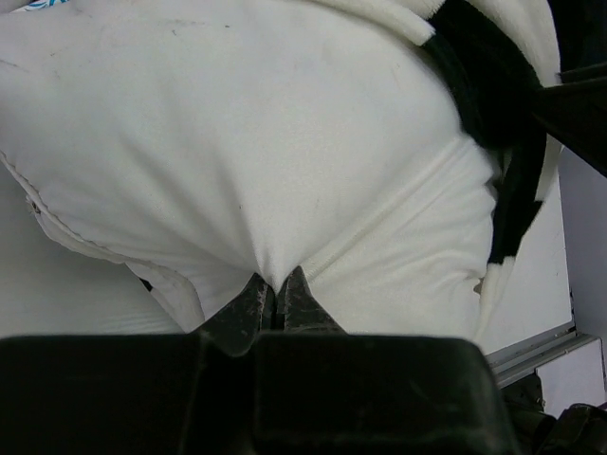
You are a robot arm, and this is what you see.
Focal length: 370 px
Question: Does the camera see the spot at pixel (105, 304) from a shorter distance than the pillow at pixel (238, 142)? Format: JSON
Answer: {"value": false}

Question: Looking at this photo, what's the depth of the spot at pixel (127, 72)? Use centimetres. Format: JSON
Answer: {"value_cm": 13.5}

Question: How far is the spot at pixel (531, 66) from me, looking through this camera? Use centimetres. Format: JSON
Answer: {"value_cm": 19.4}

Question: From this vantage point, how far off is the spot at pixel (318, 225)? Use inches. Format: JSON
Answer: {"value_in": 5.7}

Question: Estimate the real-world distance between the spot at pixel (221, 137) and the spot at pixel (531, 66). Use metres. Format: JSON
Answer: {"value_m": 0.170}

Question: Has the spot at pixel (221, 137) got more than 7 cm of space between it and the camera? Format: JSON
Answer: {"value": true}

